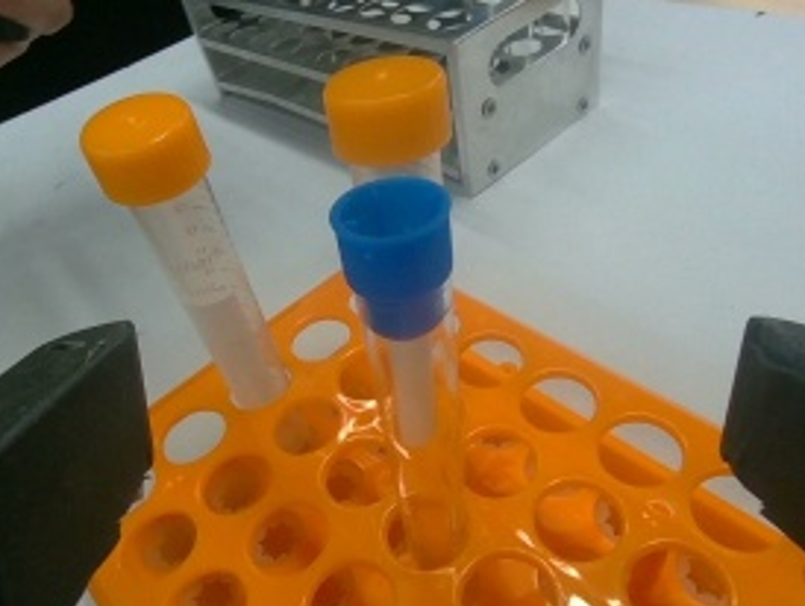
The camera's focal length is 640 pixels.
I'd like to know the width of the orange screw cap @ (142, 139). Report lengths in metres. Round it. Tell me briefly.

roughly 0.02 metres

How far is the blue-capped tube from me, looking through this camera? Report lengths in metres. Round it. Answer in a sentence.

The depth is 0.09 metres.

